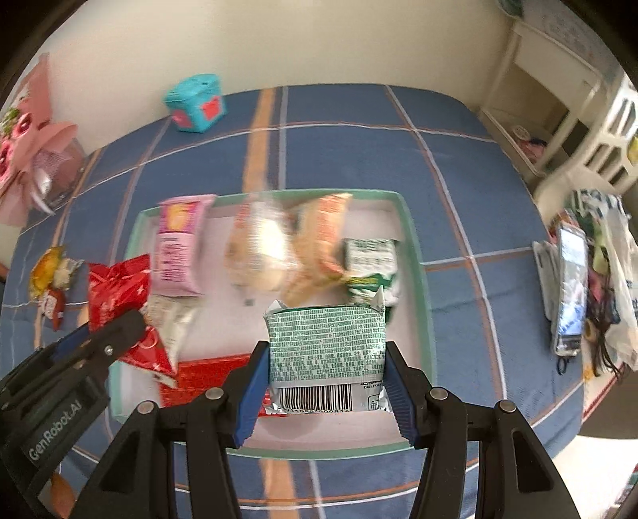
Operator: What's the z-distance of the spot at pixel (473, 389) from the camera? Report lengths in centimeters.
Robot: That's 19.0 centimeters.
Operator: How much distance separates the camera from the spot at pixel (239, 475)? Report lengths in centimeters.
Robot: Looks like 16.0 centimeters.
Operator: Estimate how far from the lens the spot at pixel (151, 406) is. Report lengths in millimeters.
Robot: 62 millimeters, roughly.
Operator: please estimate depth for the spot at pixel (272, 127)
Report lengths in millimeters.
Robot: Close to 302 millimeters.
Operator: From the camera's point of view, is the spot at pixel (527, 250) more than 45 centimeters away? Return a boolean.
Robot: False
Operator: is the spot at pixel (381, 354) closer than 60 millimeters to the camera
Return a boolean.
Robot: False
